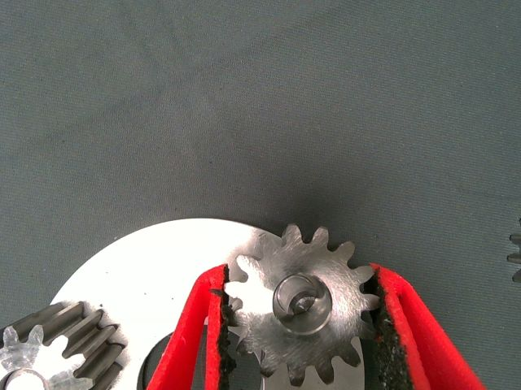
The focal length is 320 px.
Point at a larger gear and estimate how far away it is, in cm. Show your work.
Location: (299, 316)
Opposite edges: (235, 321), (361, 292)
Apparent size = √((361 - 235)² + (321 - 292)²) = 129 px
True size ≈ 3.4 cm
Depth = focal length × true size / apparent size = 320 × 3.4 / 129 = 8.4 cm
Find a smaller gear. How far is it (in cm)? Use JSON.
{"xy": [57, 348], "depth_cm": 10.2}
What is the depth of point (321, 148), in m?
0.15
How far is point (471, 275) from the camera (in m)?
0.15
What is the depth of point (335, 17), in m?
0.15
